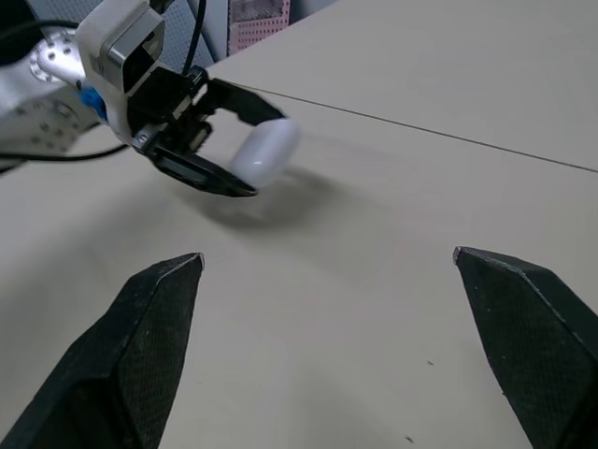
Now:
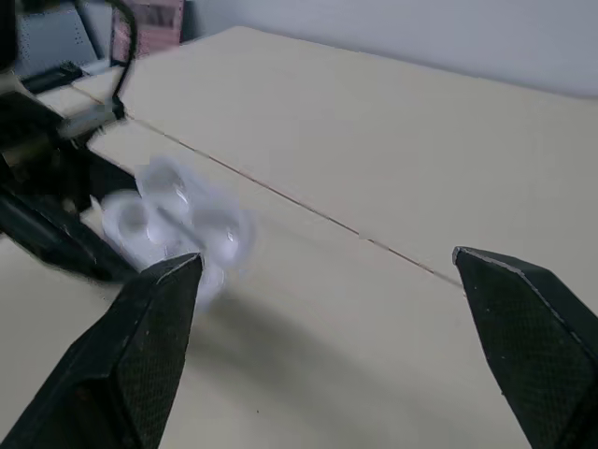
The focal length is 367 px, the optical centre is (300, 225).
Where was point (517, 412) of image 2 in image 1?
on the gripper
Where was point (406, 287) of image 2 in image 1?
out of view
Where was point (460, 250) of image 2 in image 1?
on the gripper
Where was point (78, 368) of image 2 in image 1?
on the gripper
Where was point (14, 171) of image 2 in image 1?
moved
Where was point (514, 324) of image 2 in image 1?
on the gripper
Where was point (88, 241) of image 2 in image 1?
moved
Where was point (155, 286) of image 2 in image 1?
on the gripper
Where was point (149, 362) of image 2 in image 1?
on the gripper
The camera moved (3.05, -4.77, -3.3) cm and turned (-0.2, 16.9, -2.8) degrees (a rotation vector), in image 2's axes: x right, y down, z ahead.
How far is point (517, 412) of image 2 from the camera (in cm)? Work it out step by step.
Match in image 1: it moves with the camera, so can't triangulate
Depth by eye ≈ 7.3 cm
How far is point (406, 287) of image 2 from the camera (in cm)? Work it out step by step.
Match in image 1: out of view, so can't triangulate
Depth by eye ≈ 25.1 cm
